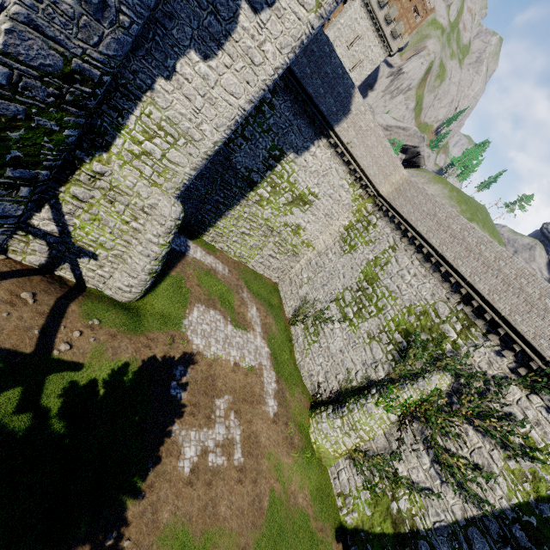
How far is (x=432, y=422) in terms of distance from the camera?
602 inches

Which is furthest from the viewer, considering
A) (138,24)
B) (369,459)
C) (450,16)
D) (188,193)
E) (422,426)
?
(450,16)

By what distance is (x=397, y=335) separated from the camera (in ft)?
61.2

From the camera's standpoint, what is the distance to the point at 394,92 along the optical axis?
71688 millimetres

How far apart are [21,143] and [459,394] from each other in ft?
70.3

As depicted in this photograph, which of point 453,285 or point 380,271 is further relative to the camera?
point 380,271

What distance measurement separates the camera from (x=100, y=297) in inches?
535

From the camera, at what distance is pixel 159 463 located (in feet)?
36.7

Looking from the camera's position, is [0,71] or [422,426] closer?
[0,71]

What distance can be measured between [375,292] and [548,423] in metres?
11.2

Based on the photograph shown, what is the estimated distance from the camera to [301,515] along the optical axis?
14.9 m

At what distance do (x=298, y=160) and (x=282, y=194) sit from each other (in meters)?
3.05

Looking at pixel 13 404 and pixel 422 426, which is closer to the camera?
pixel 13 404

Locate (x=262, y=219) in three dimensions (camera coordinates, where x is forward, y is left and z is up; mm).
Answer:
(24109, 1092, 4860)

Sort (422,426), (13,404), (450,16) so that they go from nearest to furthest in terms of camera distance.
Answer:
(13,404)
(422,426)
(450,16)

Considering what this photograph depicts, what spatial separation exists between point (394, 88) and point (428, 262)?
73.4m

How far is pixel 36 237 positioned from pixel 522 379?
75.8ft

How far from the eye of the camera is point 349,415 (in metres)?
17.4

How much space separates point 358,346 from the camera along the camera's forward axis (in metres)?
20.2

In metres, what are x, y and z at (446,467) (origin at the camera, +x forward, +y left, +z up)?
(13.86, -8.64, -9.68)

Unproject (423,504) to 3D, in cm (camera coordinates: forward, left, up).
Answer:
(1406, -758, -1176)

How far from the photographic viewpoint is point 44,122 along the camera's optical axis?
8.38 meters

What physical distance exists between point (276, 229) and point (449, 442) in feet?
62.9
